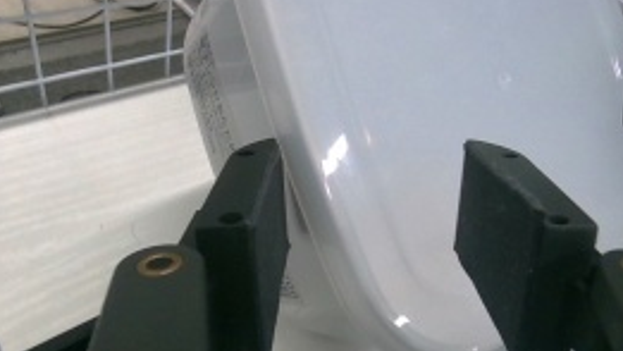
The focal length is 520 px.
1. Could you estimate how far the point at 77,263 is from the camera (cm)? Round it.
38cm
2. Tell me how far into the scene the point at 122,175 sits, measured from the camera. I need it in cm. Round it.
45cm
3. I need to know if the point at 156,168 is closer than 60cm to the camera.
yep
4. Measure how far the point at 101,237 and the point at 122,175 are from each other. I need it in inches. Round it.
3in
